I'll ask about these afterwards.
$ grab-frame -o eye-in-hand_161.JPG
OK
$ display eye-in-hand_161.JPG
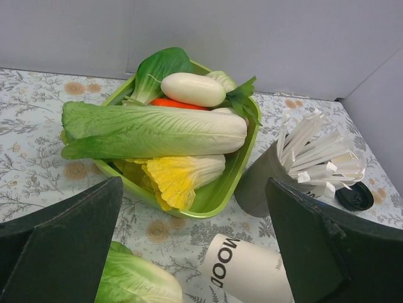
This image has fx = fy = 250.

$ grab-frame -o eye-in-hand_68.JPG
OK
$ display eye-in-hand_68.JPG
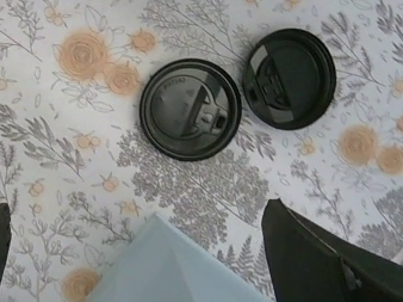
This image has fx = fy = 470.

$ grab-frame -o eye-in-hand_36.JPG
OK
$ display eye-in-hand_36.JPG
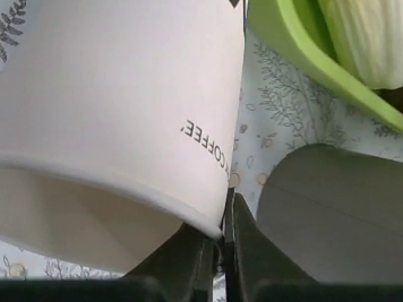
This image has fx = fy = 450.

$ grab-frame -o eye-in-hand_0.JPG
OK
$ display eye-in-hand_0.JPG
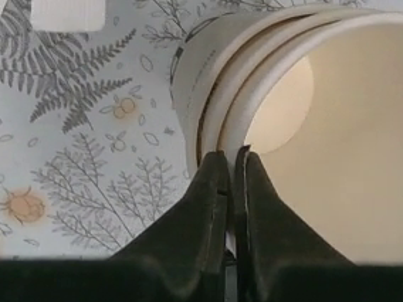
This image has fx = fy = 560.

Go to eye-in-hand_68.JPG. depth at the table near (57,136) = 16.5in
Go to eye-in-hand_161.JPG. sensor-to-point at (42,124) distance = 18.4in
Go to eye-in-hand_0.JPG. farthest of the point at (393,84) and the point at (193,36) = The point at (193,36)
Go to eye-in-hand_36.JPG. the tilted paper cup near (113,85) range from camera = 4.0in
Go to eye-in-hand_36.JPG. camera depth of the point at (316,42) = 12.4in
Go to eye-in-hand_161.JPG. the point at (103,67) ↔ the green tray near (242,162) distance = 15.4in
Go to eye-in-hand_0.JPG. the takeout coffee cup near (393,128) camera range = 7.5in
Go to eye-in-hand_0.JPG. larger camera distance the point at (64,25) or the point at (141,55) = The point at (141,55)
